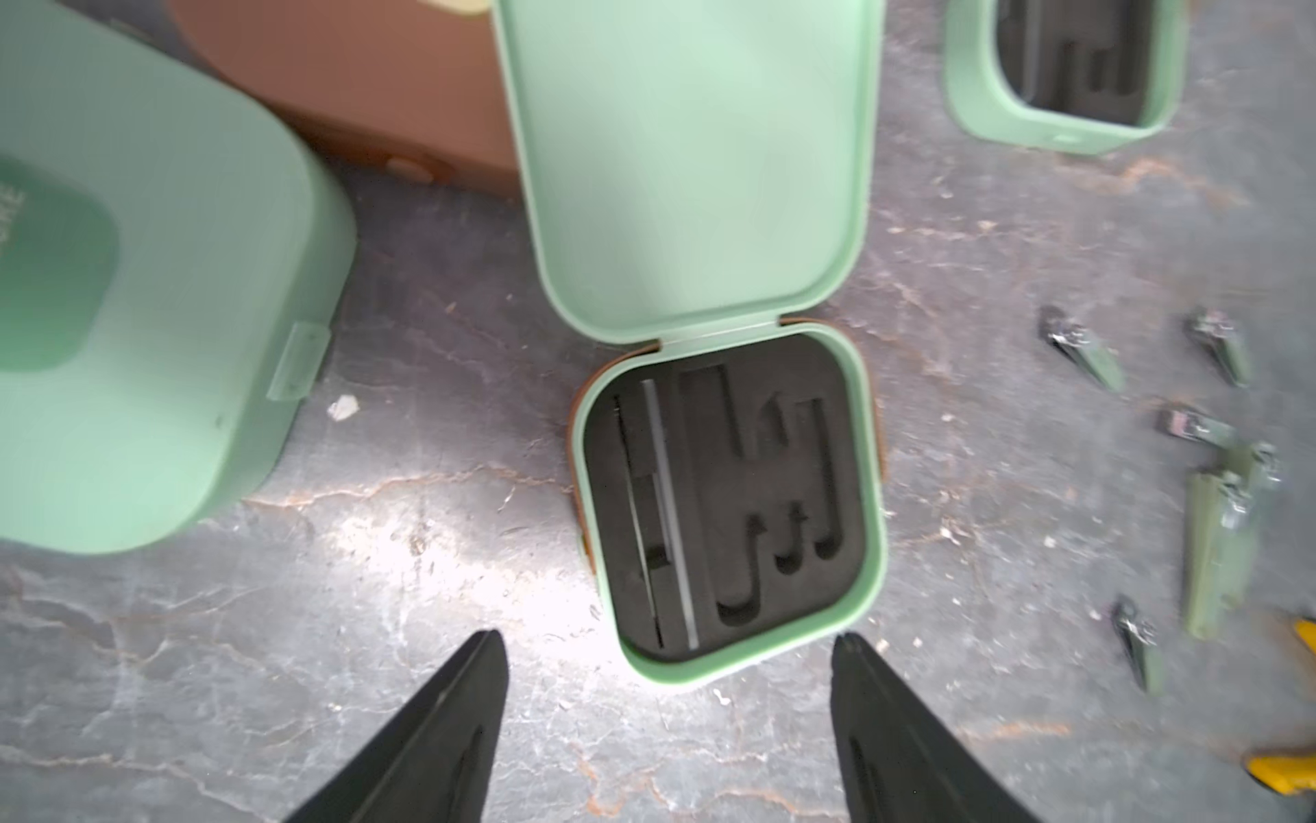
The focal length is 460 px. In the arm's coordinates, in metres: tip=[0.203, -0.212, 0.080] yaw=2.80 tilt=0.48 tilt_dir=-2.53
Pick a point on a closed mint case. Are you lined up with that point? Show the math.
Closed mint case: at (157, 285)
Going straight down, the gripper lands at: (612, 551)
Offset right in the picture ≈ -0.105 m
Offset up in the picture ≈ 0.075 m
Picture right, in the arm's axes = (cos(yaw), sin(yaw)) = (cos(2.80), sin(2.80)) = (-0.942, 0.335)
Picture up, in the arm's axes = (-sin(yaw), cos(yaw)) = (-0.335, -0.942)
Move = offset right × picture right + offset up × picture up = -0.105 × (-0.942, 0.335) + 0.075 × (-0.335, -0.942) = (0.074, -0.106) m
Target = tip + move = (0.203, -0.212) + (0.074, -0.106) = (0.277, -0.318) m
Distance to move = √(0.074² + (-0.106)²) = 0.129 m
Lined up (within 0.02 m)? 0.129 ≥ 0.02, so no
